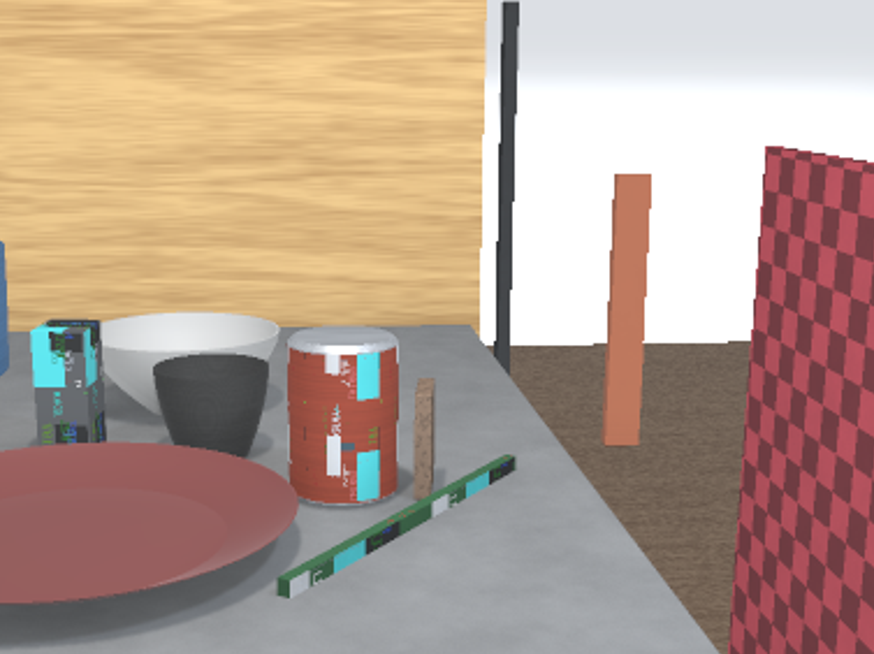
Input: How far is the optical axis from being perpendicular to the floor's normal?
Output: About 12°.
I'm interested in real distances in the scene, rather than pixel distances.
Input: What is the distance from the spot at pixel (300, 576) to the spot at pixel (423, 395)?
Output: About 7.1 in.
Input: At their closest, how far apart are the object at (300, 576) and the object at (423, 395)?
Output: About 0.4 in.
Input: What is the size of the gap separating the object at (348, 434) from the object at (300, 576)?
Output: About 1.2 in.
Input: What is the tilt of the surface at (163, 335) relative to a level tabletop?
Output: About 61°.
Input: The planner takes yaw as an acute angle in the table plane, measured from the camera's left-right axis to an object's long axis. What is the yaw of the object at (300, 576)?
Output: About 59°.
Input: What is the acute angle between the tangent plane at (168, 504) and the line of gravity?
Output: About 89°.
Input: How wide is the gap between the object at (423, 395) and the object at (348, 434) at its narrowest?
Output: About 0.5 in.
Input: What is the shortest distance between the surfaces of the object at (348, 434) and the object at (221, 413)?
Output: About 2.1 in.
